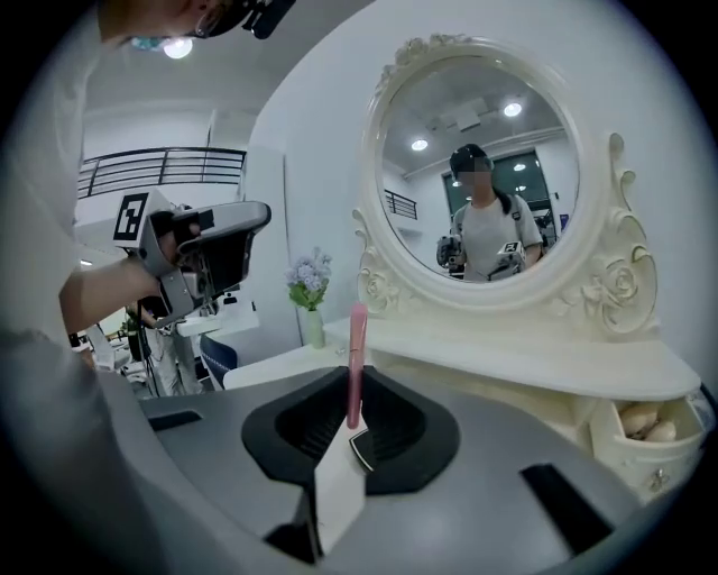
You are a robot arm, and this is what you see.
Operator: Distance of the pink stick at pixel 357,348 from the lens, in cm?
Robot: 10.9 cm
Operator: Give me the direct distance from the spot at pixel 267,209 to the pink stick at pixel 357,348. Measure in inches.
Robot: 6.7 in
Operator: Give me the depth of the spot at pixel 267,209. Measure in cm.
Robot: 16.5 cm
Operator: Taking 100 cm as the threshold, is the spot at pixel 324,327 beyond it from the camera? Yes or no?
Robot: No
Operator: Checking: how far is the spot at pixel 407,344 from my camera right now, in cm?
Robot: 30.5 cm
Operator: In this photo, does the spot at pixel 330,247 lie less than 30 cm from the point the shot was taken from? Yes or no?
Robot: No
